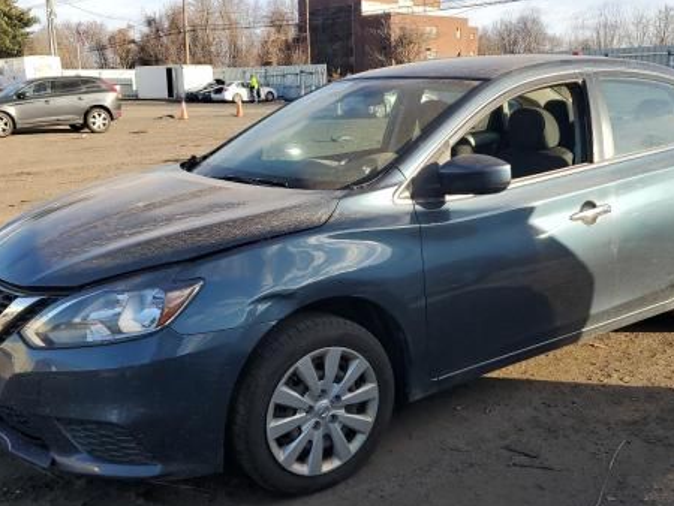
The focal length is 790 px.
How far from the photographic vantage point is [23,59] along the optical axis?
6127 cm

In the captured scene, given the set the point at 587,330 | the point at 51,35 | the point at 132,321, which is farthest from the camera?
the point at 51,35

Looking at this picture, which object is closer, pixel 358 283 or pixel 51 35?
pixel 358 283

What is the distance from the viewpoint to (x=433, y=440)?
3.72m

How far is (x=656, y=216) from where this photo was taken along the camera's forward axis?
4295mm

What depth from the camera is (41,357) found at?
292cm

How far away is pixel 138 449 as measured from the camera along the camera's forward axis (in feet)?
9.62

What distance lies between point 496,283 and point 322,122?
4.82 ft

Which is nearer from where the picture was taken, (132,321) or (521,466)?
(132,321)

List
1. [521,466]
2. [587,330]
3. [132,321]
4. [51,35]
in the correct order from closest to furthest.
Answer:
[132,321] → [521,466] → [587,330] → [51,35]

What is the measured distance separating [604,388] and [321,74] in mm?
53837

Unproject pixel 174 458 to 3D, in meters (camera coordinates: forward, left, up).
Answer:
(2.97, 0.61, -0.77)

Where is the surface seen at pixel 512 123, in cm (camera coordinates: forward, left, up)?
(407, -91, 67)

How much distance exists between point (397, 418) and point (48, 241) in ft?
6.06

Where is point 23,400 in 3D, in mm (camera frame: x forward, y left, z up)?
(2967, 1159, -547)

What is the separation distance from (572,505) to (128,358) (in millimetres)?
1842

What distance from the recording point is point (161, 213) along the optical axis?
352 cm

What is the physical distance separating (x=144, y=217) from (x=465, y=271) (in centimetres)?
144

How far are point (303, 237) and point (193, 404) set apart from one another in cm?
78

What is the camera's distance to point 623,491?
10.5 feet

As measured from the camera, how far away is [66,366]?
2876 mm

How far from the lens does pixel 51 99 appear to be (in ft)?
73.3

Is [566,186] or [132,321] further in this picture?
[566,186]
